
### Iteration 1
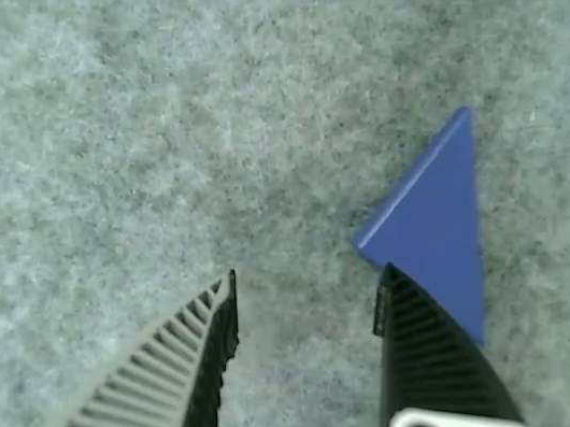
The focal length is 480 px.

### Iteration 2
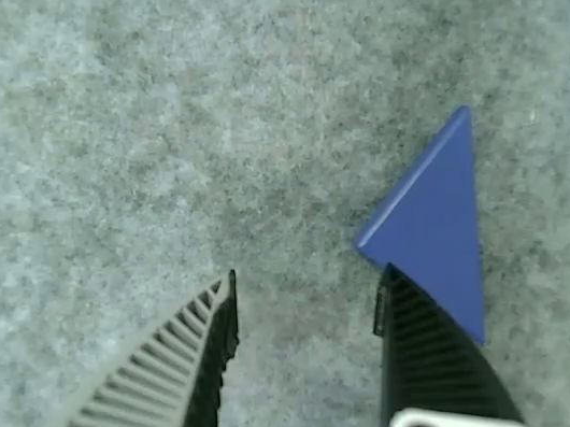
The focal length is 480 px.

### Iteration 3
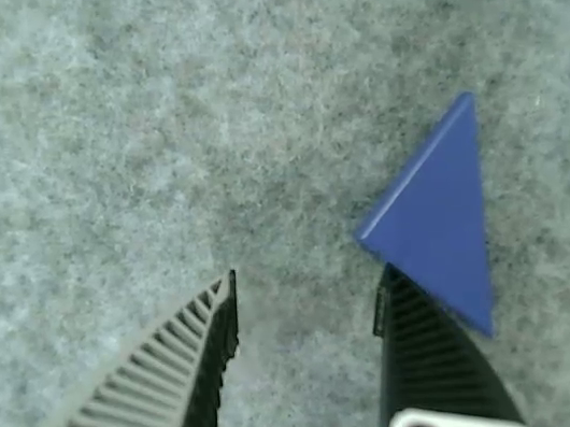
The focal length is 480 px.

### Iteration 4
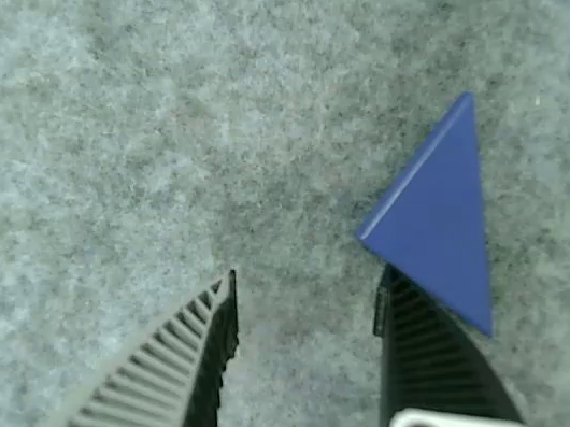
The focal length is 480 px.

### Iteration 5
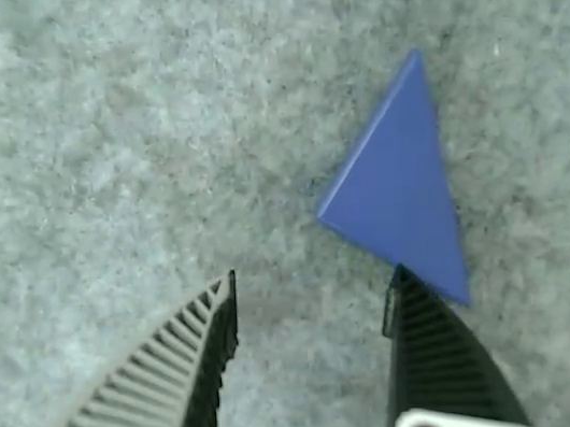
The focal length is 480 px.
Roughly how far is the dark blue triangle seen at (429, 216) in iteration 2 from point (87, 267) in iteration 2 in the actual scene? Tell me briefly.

Approximately 9.4 centimetres.

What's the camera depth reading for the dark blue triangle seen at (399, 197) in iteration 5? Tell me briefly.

That's 12.3 centimetres.

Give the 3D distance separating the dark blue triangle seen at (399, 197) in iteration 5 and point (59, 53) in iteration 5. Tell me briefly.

Somewhere around 9.2 centimetres.

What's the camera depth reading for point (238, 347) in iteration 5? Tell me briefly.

It's roughly 13.3 centimetres from the lens.

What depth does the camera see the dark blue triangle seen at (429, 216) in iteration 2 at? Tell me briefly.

The depth is 13.3 centimetres.

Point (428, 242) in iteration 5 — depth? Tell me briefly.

It's 12.5 centimetres away.

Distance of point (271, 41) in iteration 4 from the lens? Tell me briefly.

Depth: 13.2 centimetres.

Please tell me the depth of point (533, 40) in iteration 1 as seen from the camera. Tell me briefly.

Roughly 14.0 centimetres from the viewpoint.

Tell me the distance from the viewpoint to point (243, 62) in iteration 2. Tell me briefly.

It's about 13.4 centimetres away.

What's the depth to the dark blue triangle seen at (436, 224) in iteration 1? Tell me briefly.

Its depth is about 13.3 centimetres.

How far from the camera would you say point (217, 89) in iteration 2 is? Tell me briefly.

That's 13.3 centimetres.

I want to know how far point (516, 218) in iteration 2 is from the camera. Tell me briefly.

It's about 14.5 centimetres away.

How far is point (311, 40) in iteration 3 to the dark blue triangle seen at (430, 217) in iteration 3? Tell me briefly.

5.7 centimetres or so.

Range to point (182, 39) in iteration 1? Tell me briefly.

About 13.1 centimetres from the camera.

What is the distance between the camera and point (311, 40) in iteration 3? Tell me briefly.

Depth: 13.2 centimetres.

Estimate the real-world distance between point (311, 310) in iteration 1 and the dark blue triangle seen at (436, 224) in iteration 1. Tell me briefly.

I get 4.3 centimetres.

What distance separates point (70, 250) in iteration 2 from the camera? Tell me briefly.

The camera is 13.1 centimetres from point (70, 250) in iteration 2.

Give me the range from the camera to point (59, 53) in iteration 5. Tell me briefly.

Roughly 12.2 centimetres.

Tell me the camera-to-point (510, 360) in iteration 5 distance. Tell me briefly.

Depth: 13.8 centimetres.

